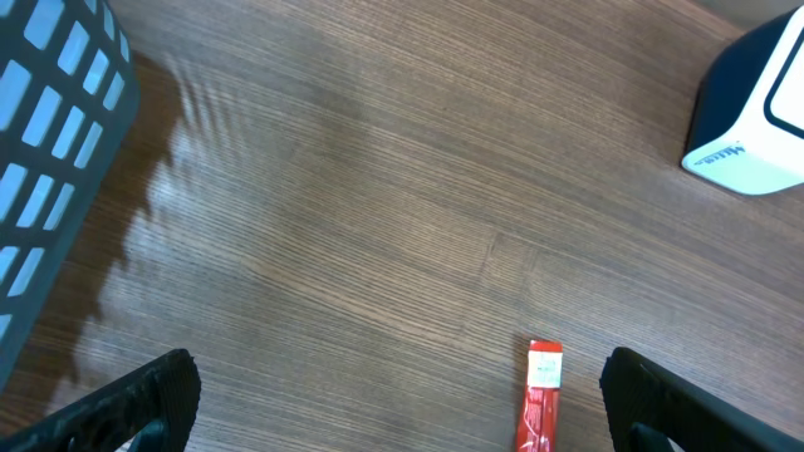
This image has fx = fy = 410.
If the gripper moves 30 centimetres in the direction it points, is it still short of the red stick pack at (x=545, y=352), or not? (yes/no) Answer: No
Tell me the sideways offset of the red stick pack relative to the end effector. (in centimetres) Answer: 10.8 to the right
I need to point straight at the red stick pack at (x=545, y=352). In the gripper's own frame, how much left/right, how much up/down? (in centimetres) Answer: 10.8 to the right, 14.9 down
